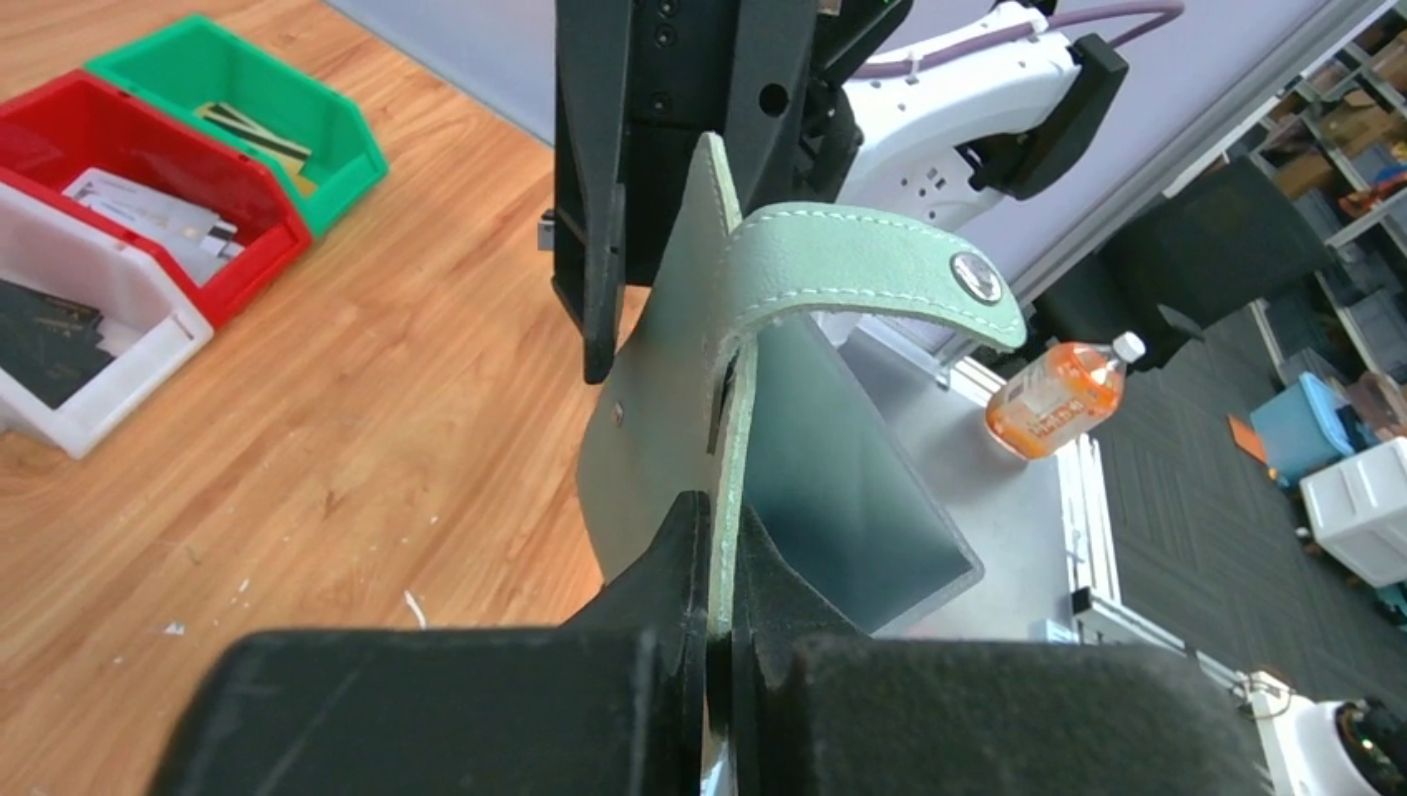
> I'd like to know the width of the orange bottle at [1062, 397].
Looks like 10.7 cm.
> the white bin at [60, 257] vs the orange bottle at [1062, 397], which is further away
That's the orange bottle.
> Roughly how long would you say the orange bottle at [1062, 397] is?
Best guess, 20.5 cm.
